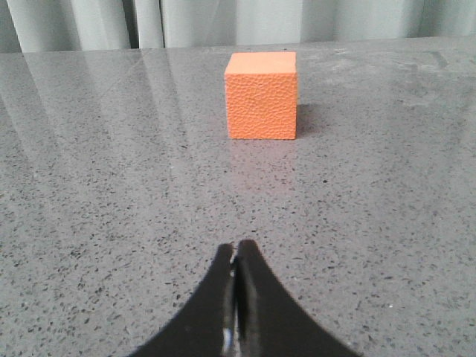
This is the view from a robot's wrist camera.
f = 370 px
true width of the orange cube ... 0.06m
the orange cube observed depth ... 0.30m
